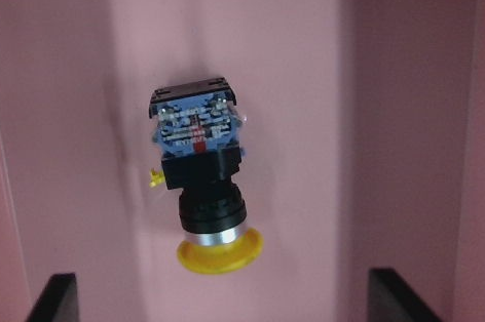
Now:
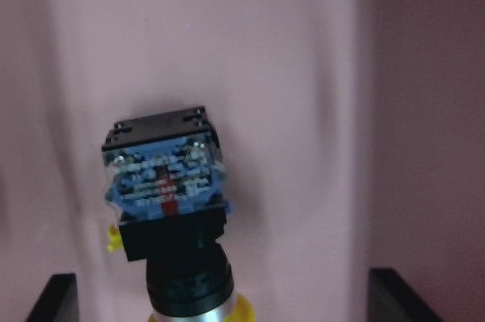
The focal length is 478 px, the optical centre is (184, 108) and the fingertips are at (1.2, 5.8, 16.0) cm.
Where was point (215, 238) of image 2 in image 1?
[232, 174]
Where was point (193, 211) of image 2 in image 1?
[217, 150]
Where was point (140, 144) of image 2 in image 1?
[178, 98]
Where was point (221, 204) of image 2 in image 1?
[238, 145]
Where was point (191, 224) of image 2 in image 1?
[215, 159]
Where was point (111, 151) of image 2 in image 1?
[156, 104]
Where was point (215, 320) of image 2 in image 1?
[232, 237]
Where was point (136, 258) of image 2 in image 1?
[174, 187]
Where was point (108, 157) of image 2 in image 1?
[153, 110]
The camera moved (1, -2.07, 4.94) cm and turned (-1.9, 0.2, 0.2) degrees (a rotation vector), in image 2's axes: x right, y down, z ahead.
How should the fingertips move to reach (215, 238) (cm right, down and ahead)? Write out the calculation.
In image 1: (232, 174)
Lens distortion: small
Without the rotation = (232, 174) rotated by (1.9, -0.2, -0.2) degrees = (230, 158)
Disparity in y = 158 − 238 = -80 px
Pixels from centre = 158 − 108 = 50 px
Depth = (focal length × move down − pixels from centre × move ahead) / disparity = (478 × (-2.07) − 50 × 4.94) / (-80) = (-989.46 − 247) / (-80) = -1236.46 / (-80) = 15.5 cm
Right of the camera = (x − centre x) × depth / focal length = (215 − 184) × 15.5 / 478 = 1.0 cm
Down from the camera = (y − centre y) × depth / focal length = (238 − 108) × 15.5 / 478 = 4.2 cm
From the fingertips = (right, down, depth) − fingertips = (1.0, 4.2, 15.5) − (1.2, 5.8, 16.0) = (-0.2, -1.6, -0.5) cm
Would closing now pinch that exact spot? maybe
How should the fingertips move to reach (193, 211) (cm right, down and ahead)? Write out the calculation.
In image 1: (217, 150)
Lens distortion: small
Without the rotation = (217, 150) rotated by (1.9, -0.2, -0.2) degrees = (215, 134)
Disparity in y = 134 − 211 = -77 px
Pixels from centre = 134 − 108 = 26 px
Depth = (focal length × move down − pixels from centre × move ahead) / disparity = (478 × (-2.07) − 26 × 4.94) / (-77) = (-989.46 − 128.44) / (-77) = -1117.9 / (-77) = 14.5 cm
Right of the camera = (x − centre x) × depth / focal length = (193 − 184) × 14.5 / 478 = 0.3 cm
Down from the camera = (y − centre y) × depth / focal length = (211 − 108) × 14.5 / 478 = 3.1 cm
From the fingertips = (right, down, depth) − fingertips = (0.3, 3.1, 14.5) − (1.2, 5.8, 16.0) = (-0.9, -2.7, -1.5) cm
Would closing now pinch that exact spot? no
